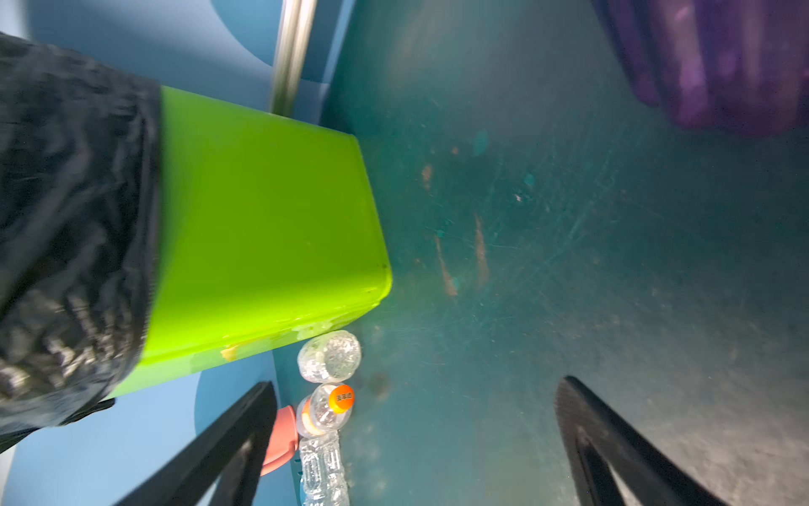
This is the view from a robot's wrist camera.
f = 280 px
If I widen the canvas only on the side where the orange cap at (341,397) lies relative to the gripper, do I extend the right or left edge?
left

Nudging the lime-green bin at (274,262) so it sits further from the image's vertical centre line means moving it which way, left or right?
left

